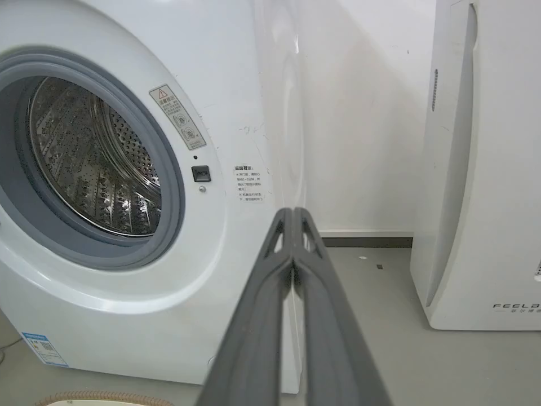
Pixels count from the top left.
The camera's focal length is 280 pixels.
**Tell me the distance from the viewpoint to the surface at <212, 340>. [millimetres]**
497mm

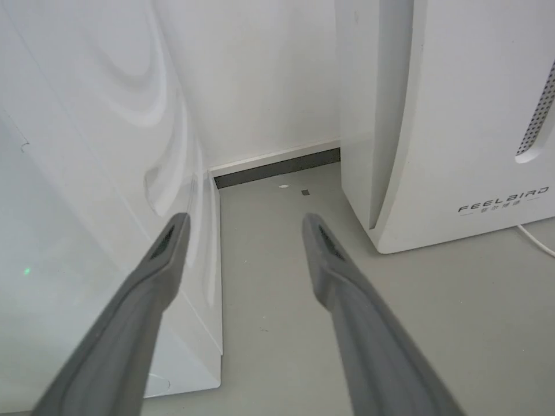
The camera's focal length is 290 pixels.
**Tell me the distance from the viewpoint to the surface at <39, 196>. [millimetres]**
155mm

